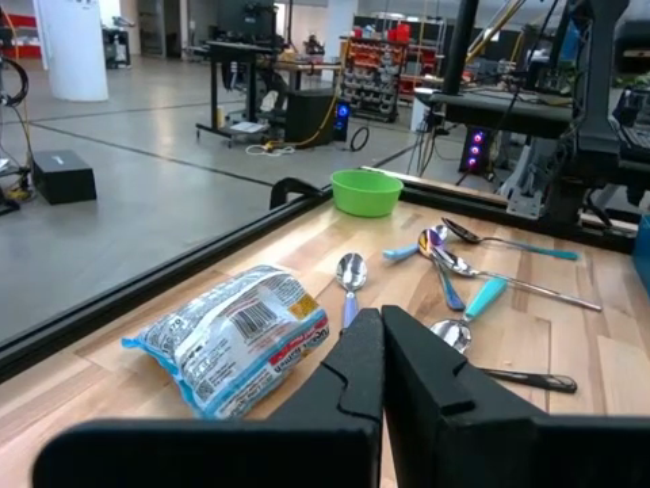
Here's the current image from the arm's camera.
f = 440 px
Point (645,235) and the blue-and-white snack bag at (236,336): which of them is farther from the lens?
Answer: Point (645,235).
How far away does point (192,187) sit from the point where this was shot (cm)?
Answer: Roughly 323.1 centimetres from the viewpoint.
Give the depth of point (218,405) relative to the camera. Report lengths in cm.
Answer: Somewhere near 27.9 centimetres.
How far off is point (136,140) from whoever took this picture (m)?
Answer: About 4.241 metres from the camera.
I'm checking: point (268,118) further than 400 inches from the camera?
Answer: nope
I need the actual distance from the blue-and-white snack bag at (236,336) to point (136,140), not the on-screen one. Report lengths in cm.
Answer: Somewhere around 443.5 centimetres.
